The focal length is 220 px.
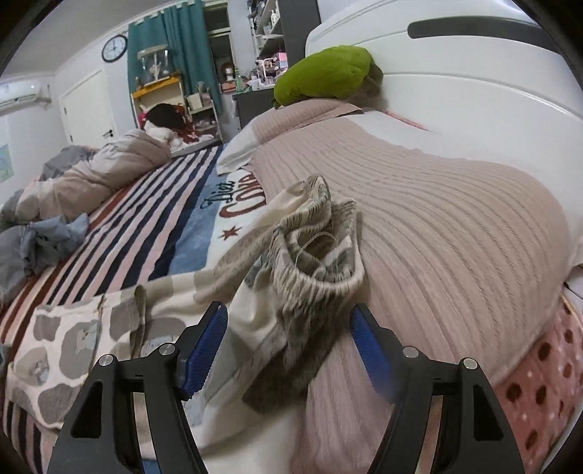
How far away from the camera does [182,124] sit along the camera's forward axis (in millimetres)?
1611

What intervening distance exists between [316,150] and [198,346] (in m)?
0.389

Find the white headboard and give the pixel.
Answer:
(473,72)

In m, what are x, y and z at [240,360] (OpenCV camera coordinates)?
(-0.026, 0.065, 0.117)

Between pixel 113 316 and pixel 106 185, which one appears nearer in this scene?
pixel 113 316

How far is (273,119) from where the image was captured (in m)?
0.592

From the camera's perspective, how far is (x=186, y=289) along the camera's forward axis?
0.738ft

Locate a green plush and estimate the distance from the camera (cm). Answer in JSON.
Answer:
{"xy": [327, 76], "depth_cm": 47.8}

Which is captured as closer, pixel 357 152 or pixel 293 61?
pixel 357 152

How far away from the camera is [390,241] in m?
0.140

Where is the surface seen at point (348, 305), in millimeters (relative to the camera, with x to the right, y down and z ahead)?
(34, 31, 117)

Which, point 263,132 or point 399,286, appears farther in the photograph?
point 263,132

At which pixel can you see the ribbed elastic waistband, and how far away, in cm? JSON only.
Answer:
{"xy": [313, 262], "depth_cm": 12.0}

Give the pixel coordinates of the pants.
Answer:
[87, 338]

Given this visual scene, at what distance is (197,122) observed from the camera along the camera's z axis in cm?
218.1

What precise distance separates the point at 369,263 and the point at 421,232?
0.045 meters

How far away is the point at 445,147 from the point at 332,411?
1.320 feet

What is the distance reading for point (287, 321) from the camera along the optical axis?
114 mm

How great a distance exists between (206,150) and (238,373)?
1.186 m

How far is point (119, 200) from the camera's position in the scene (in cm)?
69.6

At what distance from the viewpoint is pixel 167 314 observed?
221mm
